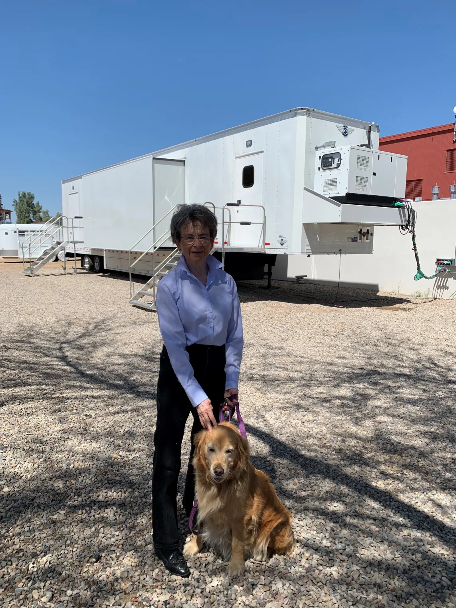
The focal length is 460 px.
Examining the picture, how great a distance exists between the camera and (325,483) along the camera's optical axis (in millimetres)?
3080

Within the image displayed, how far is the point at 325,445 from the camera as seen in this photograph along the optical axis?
365 centimetres

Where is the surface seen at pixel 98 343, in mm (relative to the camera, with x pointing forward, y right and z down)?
(6883, -1932, 588)

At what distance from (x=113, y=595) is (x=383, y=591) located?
4.10 ft

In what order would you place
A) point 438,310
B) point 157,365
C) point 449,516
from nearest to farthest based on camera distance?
1. point 449,516
2. point 157,365
3. point 438,310

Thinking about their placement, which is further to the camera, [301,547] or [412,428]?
[412,428]

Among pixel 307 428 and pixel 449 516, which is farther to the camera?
pixel 307 428

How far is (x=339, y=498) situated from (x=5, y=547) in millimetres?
1930

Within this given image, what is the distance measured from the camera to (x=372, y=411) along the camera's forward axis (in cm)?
438

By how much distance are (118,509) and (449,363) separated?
4789 mm

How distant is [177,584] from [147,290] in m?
8.52

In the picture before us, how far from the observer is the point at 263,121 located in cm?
963

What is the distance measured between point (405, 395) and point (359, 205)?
5211 millimetres

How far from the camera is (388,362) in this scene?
6.00m

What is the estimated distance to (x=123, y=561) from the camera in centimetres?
233

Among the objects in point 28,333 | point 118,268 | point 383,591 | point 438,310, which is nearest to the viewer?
point 383,591

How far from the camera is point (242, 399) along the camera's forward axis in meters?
4.62

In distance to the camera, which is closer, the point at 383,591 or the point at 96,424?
the point at 383,591

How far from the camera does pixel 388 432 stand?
3.91m

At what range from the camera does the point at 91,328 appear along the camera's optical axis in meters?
7.90

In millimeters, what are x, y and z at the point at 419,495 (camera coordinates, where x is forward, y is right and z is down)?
(2971, 1231, 1231)

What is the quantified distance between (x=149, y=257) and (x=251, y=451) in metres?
9.96

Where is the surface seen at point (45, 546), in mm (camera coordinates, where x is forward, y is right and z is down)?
(2426, -959, 1277)
